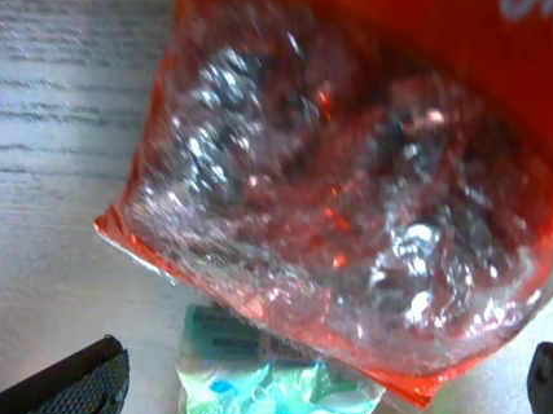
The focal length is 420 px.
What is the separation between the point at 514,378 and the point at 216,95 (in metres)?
0.169

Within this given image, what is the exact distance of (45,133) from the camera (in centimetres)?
12.3

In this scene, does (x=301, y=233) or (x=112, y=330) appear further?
(x=112, y=330)

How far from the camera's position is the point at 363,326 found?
0.280 feet

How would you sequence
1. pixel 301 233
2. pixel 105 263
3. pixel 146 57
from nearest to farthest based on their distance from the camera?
pixel 301 233, pixel 146 57, pixel 105 263

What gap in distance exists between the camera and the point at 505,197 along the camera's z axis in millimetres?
59

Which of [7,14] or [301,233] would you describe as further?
[7,14]

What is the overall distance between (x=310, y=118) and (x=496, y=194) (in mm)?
30

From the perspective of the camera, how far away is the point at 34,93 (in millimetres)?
114

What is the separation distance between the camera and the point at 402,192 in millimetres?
63

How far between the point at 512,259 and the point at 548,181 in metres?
0.015

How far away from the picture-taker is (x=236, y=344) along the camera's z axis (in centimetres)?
14.5

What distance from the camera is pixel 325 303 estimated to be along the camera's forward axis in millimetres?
85

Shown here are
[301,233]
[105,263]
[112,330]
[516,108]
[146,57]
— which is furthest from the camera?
[112,330]

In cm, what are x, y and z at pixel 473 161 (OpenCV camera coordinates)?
(2.8, -0.7, 5.8)

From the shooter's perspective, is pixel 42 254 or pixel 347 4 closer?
pixel 347 4

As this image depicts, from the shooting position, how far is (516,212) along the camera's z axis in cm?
6.0

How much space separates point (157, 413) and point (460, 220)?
0.275m

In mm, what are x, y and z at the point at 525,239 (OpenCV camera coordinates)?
(39, 5, 62)

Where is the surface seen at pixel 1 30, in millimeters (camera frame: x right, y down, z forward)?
(-62, -40, 103)

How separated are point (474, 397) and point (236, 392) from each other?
0.114 meters

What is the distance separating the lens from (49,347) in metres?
0.235
